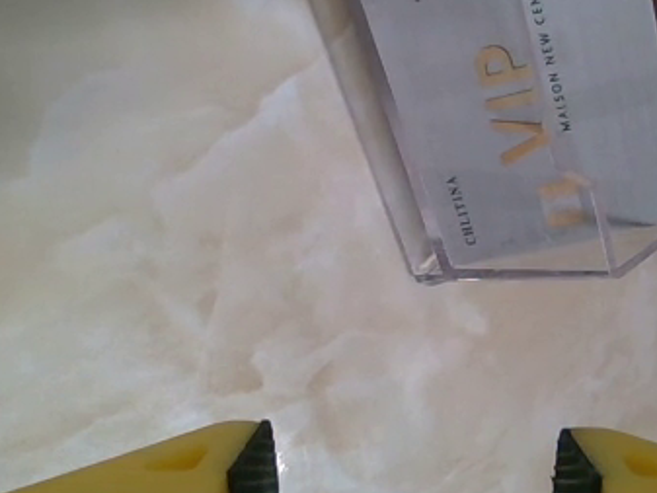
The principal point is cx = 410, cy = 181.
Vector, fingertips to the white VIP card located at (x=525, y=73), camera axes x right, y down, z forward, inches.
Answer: [0.9, -2.2, 2.3]
